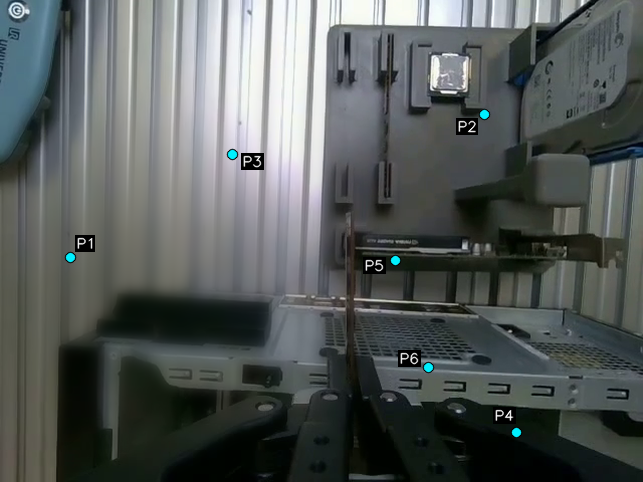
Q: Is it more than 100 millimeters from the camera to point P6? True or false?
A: true
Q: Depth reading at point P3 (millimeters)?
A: 353 millimeters
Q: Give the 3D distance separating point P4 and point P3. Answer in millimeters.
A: 314 millimeters
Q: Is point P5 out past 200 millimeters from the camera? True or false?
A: true
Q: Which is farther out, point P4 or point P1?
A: point P1
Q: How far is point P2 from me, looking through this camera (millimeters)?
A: 348 millimeters
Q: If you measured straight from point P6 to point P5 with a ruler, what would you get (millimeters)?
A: 168 millimeters
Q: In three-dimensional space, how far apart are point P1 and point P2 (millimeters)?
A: 392 millimeters
